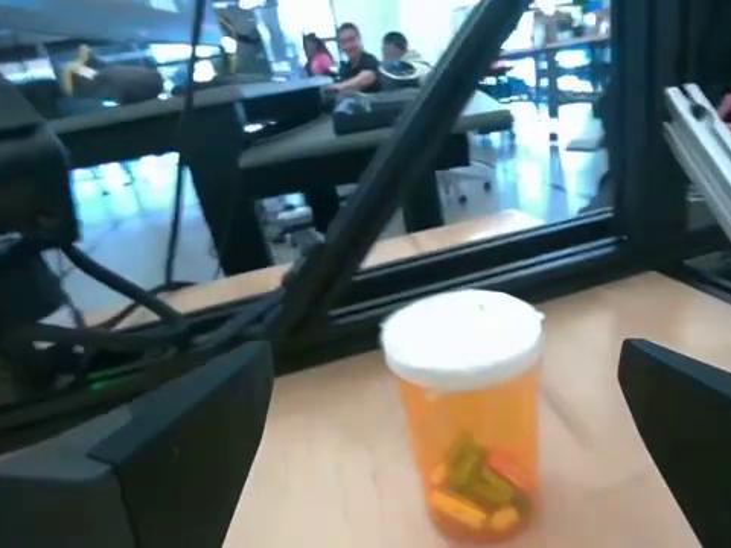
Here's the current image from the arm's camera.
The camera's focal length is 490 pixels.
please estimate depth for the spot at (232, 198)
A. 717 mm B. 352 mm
A
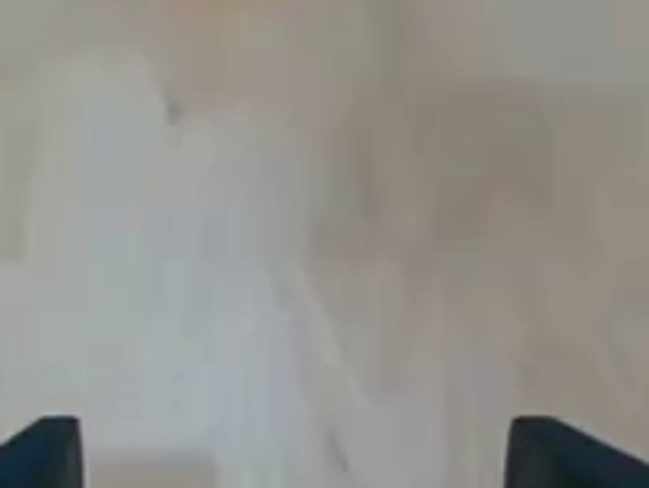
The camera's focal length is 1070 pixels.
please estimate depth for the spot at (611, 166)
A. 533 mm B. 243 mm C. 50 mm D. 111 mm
B
